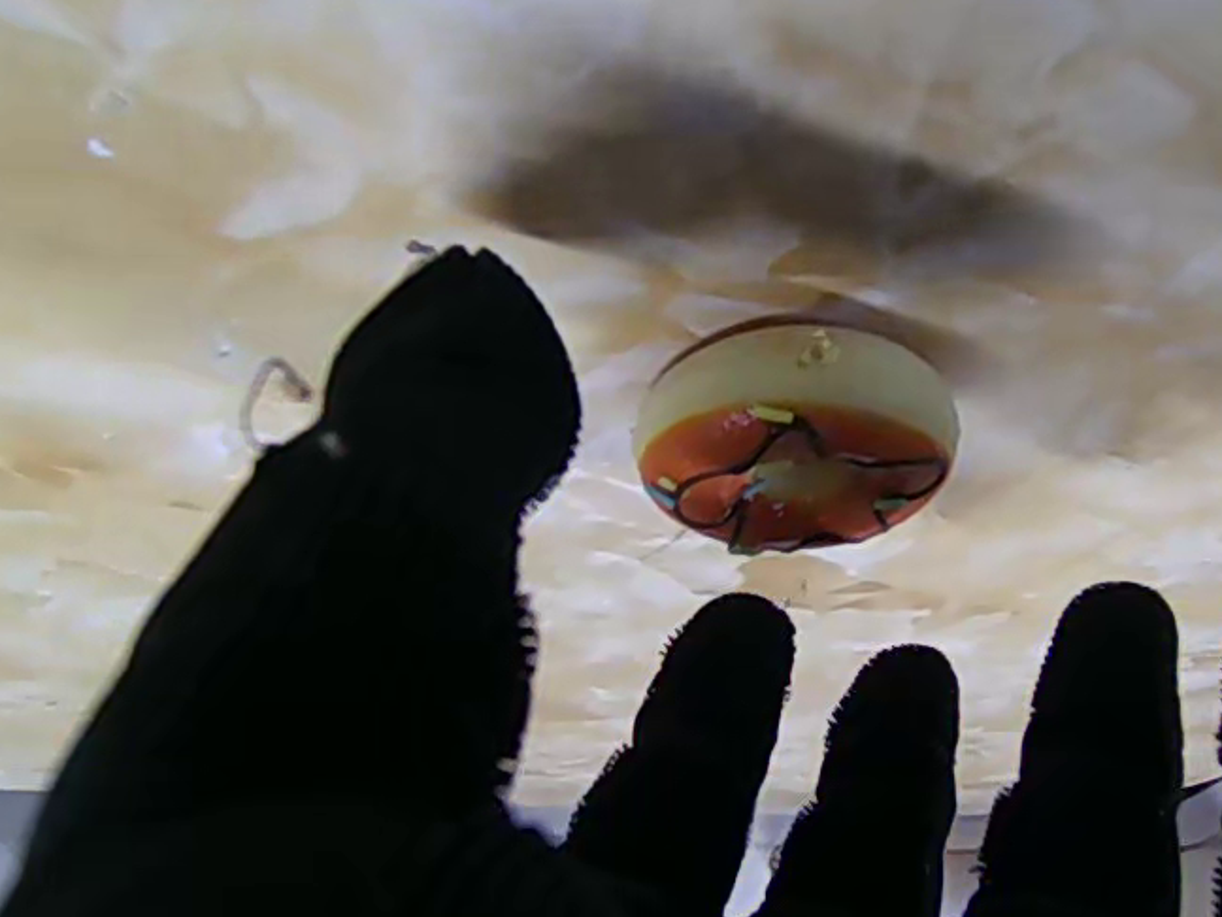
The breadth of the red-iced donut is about 5 centimetres.
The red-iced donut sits 14 centimetres from the camera.
